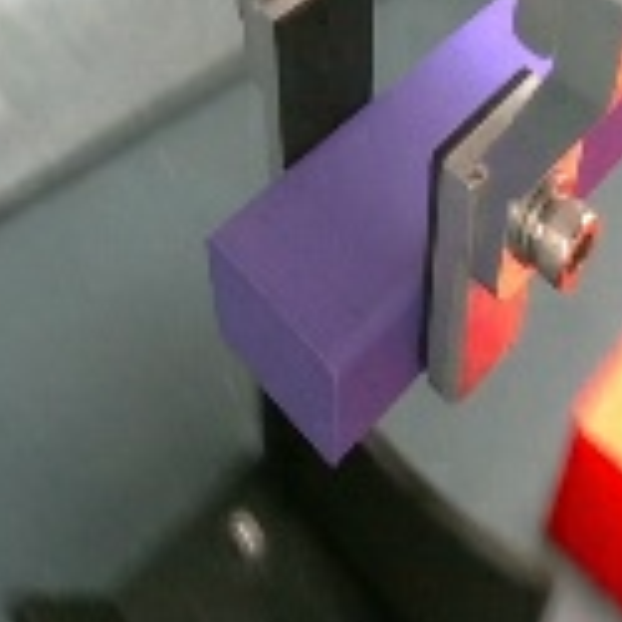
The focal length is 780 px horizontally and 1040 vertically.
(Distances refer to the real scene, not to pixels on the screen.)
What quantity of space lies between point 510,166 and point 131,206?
0.293m

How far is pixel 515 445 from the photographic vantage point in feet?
1.012

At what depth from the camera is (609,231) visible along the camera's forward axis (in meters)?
0.381

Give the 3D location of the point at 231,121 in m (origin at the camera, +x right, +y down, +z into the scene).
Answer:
(-0.042, -0.075, 0.427)

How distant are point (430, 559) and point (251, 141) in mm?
233

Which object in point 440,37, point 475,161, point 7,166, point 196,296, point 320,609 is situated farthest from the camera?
point 440,37

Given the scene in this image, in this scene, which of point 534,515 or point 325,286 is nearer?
point 325,286

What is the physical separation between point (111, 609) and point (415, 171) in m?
0.169

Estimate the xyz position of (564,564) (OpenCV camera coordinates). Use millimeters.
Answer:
(94, 70, 278)

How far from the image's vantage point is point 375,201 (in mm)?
146

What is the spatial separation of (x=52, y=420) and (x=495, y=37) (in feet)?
0.720

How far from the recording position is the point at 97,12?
411mm

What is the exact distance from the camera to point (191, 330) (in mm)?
343

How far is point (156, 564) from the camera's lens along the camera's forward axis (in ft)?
0.890

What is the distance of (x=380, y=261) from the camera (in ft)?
0.458

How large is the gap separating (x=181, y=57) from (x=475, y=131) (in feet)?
1.076

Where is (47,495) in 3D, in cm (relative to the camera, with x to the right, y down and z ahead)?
(-10.0, 5.3, 29.6)

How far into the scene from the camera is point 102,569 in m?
0.278

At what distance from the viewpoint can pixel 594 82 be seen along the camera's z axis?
0.377 ft

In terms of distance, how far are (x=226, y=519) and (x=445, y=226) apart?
175mm

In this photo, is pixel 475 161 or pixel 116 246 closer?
pixel 475 161

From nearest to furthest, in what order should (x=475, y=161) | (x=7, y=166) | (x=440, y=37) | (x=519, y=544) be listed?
(x=475, y=161)
(x=519, y=544)
(x=7, y=166)
(x=440, y=37)

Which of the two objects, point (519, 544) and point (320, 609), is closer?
point (320, 609)
